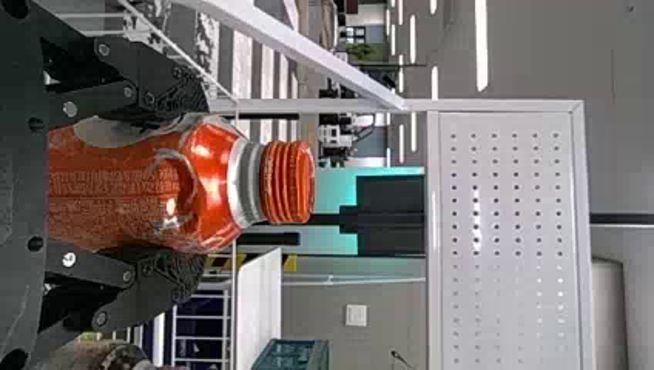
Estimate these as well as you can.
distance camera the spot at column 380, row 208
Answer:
Around 134.9 cm.
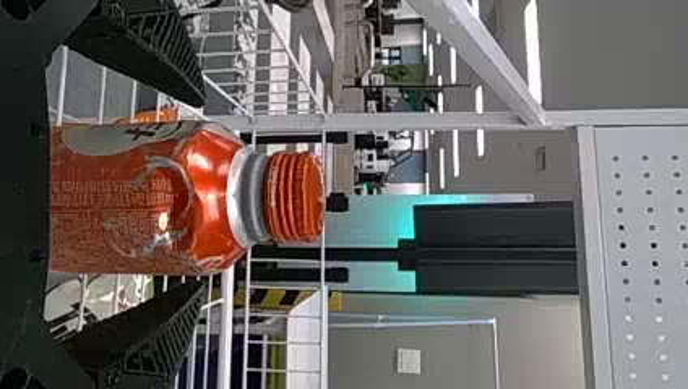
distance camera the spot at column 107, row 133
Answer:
Around 13.4 cm.
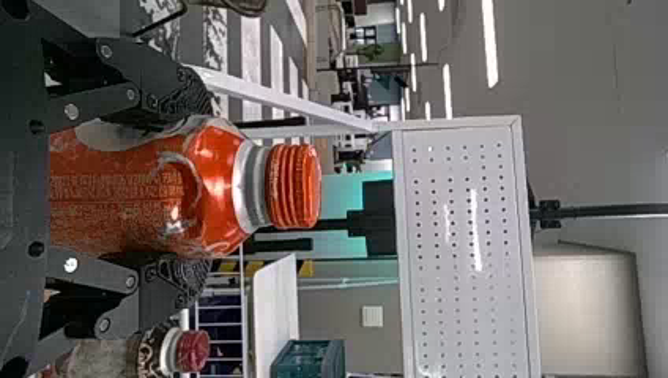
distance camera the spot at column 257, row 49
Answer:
Around 367.0 cm.
